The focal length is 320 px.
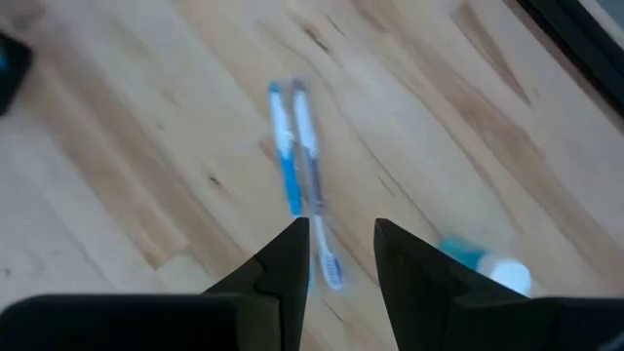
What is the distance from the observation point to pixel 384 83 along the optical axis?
27.8 centimetres

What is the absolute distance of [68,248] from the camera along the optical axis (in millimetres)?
307

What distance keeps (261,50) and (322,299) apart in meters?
0.23

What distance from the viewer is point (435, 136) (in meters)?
0.28

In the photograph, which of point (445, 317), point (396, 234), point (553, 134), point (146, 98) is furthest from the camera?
point (146, 98)

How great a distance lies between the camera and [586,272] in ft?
0.87

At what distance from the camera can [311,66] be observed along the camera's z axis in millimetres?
283

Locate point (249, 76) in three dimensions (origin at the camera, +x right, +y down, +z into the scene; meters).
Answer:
(-0.058, -0.091, 0.288)

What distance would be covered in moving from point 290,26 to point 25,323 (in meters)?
0.29

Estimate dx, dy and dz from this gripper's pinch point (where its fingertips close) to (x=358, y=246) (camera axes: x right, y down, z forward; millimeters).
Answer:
(31, 44, 173)

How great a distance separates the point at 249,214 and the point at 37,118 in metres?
0.23

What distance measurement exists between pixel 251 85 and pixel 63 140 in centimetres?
19.4

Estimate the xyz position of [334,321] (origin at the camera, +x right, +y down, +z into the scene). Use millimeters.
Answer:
(21, 131, 285)

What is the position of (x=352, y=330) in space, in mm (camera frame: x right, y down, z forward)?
(36, 139, 284)

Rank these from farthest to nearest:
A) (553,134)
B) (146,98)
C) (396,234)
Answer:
1. (146,98)
2. (553,134)
3. (396,234)

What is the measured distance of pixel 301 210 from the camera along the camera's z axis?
284 millimetres

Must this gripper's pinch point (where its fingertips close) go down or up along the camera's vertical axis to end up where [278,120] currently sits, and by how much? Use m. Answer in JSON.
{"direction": "up", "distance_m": 0.068}

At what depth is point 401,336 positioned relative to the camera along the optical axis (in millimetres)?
82

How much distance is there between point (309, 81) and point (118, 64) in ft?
0.61

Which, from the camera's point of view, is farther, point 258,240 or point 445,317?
point 258,240

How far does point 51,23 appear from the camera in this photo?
305 millimetres

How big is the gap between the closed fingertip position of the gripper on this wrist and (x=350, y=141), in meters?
0.18

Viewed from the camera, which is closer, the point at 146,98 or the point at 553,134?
the point at 553,134

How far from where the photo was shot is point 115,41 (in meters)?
0.30

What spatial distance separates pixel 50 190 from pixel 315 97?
27.5 cm

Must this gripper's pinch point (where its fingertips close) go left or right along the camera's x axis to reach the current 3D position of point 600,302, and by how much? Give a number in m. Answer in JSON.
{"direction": "right", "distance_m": 0.022}

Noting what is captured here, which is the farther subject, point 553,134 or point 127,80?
point 127,80
